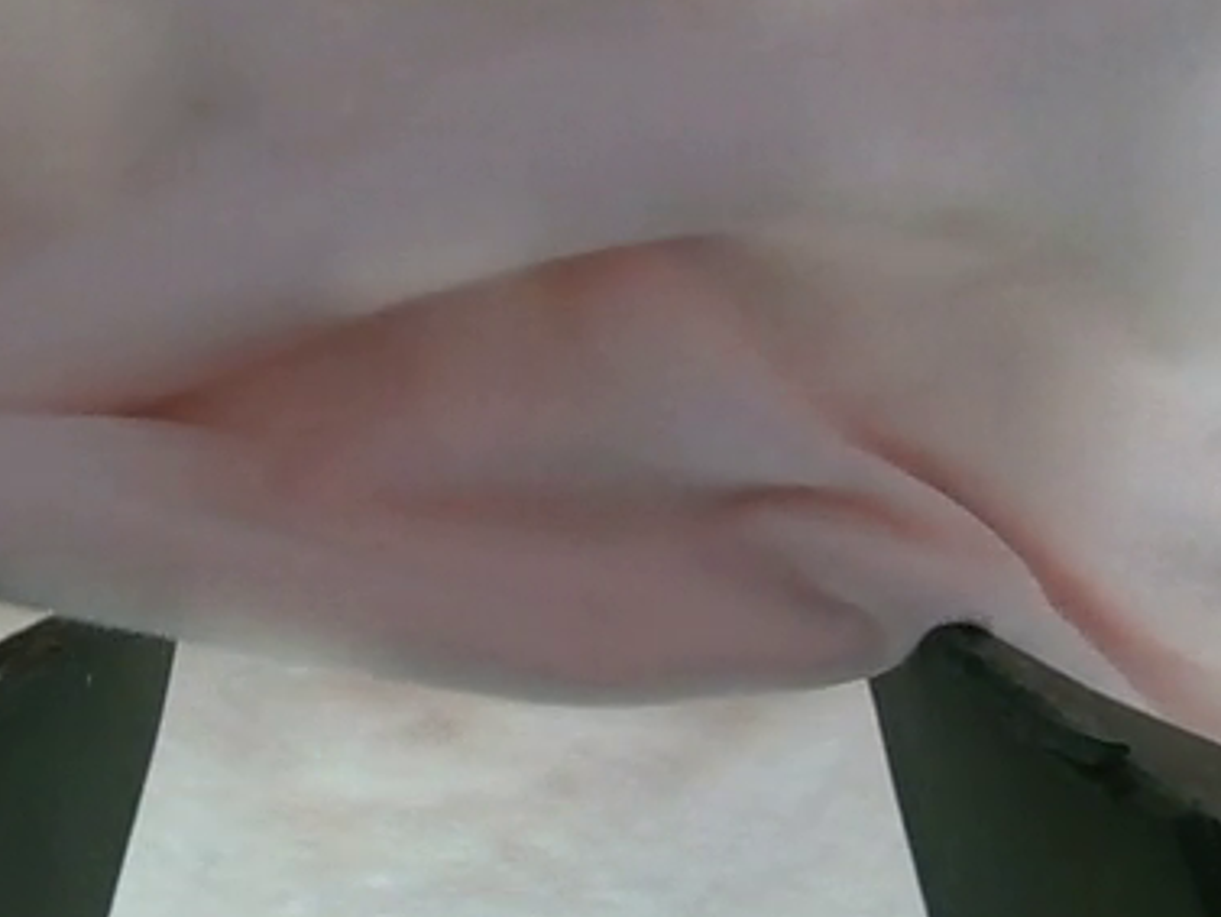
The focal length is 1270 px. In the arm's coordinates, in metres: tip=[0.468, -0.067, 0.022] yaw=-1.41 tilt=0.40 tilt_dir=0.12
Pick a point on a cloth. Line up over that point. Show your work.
Cloth: at (552, 186)
Spot straight below the gripper: (516, 622)
Error right in the image ≈ 0.003 m
Error up in the image ≈ 0.052 m
Image right, in the arm's axes = (cos(yaw), sin(yaw)) = (cos(-1.41), sin(-1.41)) = (0.160, -0.987)
Image up, in the arm's axes = (-sin(yaw), cos(yaw)) = (0.987, 0.160)
Move = error right × image right + error up × image up = 0.003 × (0.160, -0.987) + 0.052 × (0.987, 0.160) = (0.052, 0.005) m
Target = tip + move = (0.468, -0.067) + (0.052, 0.005) = (0.520, -0.062) m
Length of the move = √(0.052² + 0.005²) = 0.052 m
Lined up before moving (within 0.02 m)? 0.052 ≥ 0.02, so no
